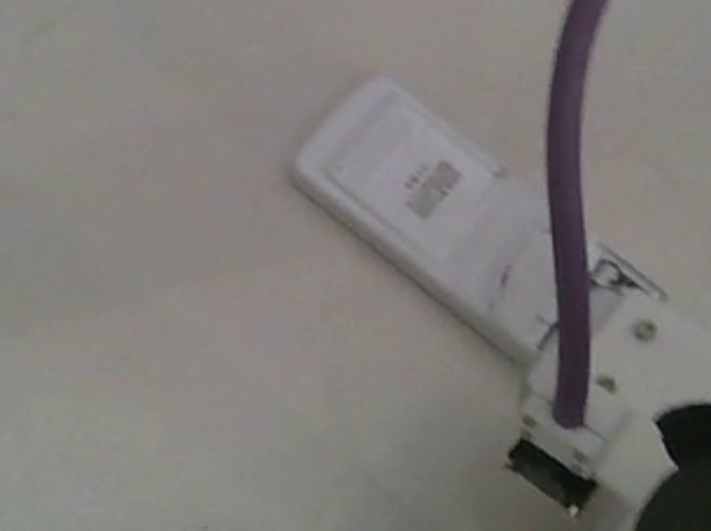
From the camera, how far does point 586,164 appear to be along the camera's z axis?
369 mm

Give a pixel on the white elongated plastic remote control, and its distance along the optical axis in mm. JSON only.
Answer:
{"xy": [411, 182], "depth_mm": 342}

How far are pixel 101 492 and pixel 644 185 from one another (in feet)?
0.77

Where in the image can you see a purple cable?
(567, 94)

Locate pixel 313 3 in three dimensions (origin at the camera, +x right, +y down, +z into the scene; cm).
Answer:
(-1.7, -10.8, 37.0)

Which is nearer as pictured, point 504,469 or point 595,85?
point 504,469

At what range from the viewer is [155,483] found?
30.8cm

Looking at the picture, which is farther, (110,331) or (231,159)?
(231,159)

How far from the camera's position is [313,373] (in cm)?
32.7

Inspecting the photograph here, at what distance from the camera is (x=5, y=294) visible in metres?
0.32

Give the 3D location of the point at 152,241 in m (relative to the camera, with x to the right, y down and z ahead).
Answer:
(-0.074, -0.009, 0.331)

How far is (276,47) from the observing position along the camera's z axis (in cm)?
36.1

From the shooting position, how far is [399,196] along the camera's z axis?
1.110ft

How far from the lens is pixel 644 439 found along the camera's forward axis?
227 millimetres

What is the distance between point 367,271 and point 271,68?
9.0 centimetres

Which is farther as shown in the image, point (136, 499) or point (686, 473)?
point (136, 499)

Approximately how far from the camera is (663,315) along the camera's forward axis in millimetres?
243

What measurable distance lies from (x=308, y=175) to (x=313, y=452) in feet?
0.33

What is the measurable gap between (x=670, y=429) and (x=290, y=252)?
0.513ft
